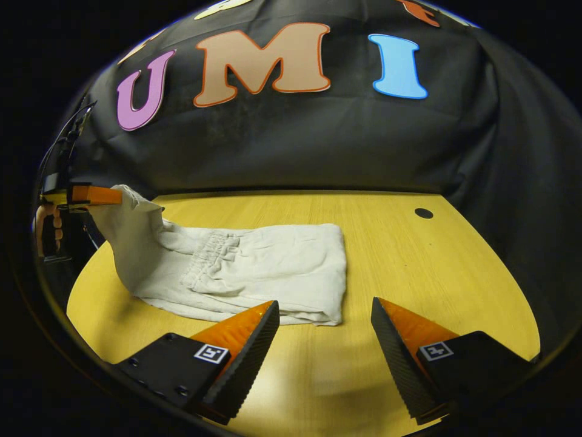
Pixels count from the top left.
Q: I'm trying to tell which is farther from the camera, the black cloth wall near 323,145 or the gathered waistband near 211,258.
A: black cloth wall
Q: If you measured from the camera, would the surface at 277,177 or the yellow wooden table near 420,267 be closer?
A: yellow wooden table near 420,267
Q: In terms of distance from the camera, does the surface at 197,176 exceed the surface at 232,125?
A: Yep
Q: camera to the surface at 354,202 distance pls
I need it in inches. Just the number.
A: 20
Q: Does the surface at 390,232 lie beyond 20 in of the camera?
A: Nope
Q: Of the surface at 204,259 and the surface at 365,311, which is a longer way from the camera?
A: surface at 204,259
